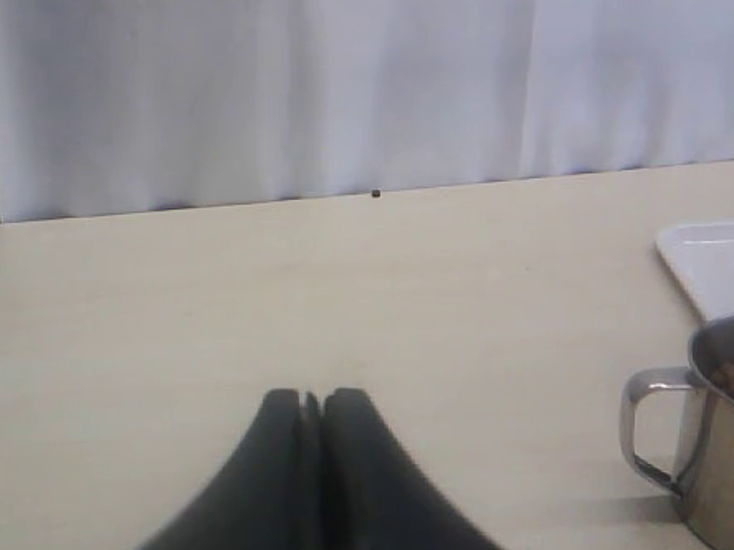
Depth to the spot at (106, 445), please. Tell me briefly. I'd say 42.2 centimeters.
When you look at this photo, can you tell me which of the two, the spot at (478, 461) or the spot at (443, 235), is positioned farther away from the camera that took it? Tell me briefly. The spot at (443, 235).
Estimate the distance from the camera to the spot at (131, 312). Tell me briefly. Looks like 53.4 centimeters.
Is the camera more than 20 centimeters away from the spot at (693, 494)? Yes
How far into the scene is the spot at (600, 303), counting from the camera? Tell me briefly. The depth is 52.5 centimeters.
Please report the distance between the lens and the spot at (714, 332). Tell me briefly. Around 36.2 centimeters.
